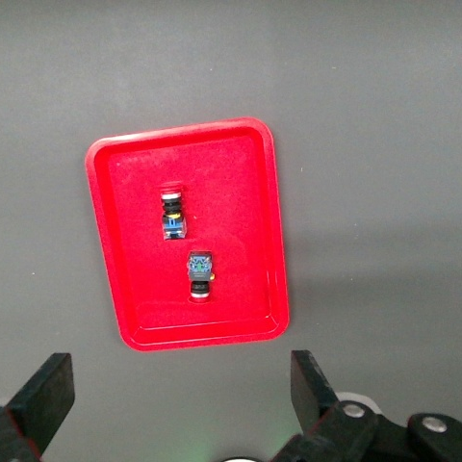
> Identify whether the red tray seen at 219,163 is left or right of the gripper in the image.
right
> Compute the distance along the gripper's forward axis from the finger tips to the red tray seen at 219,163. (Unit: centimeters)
39.2
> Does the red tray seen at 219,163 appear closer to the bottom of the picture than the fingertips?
no
